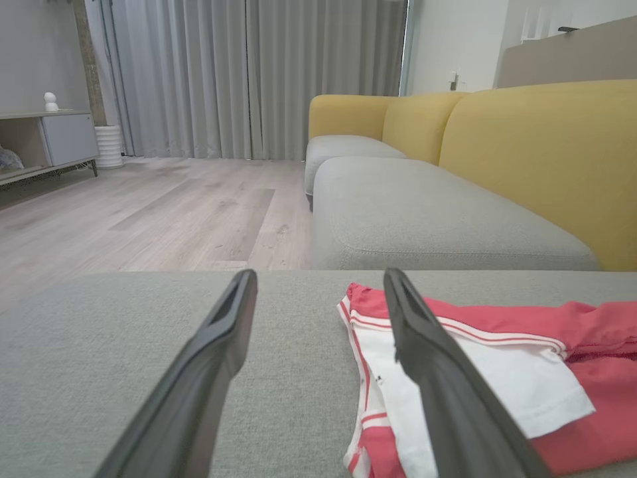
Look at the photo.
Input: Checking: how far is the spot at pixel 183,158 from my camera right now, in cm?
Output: 348.3
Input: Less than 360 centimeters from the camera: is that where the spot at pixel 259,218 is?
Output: Yes
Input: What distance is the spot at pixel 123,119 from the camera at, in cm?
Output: 340.3
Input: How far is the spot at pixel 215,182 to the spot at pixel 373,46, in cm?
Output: 212.7
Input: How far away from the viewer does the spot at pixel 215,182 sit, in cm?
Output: 246.9
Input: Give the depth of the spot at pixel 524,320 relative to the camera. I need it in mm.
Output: 256
